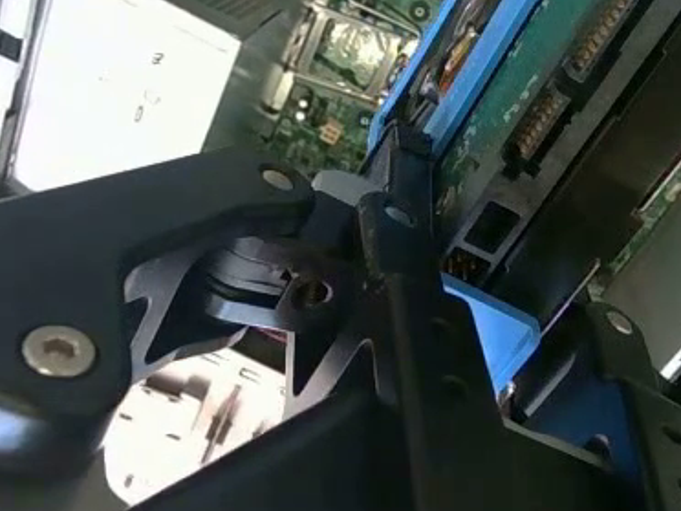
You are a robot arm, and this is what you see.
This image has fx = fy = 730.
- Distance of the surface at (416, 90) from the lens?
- 19.0 cm.
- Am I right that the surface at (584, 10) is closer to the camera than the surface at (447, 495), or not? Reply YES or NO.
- NO.
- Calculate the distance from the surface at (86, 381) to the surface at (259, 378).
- 29.6 cm.
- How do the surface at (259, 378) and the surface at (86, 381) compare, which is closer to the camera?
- The surface at (86, 381).
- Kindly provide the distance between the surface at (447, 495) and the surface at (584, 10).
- 8.0 cm.
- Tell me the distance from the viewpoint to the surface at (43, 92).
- 32.4 cm.
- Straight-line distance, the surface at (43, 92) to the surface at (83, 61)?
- 2.5 cm.
